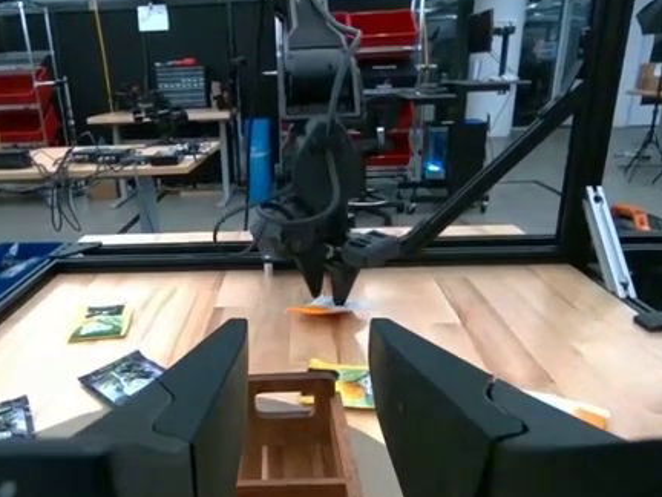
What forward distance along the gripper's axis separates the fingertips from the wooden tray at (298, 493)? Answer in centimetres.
11.3
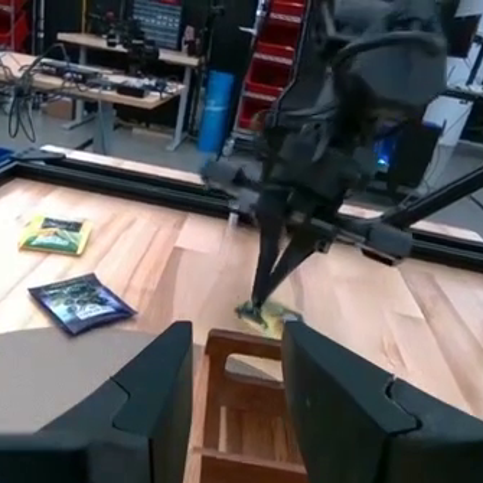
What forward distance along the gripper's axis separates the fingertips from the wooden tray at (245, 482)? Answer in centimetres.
8.0
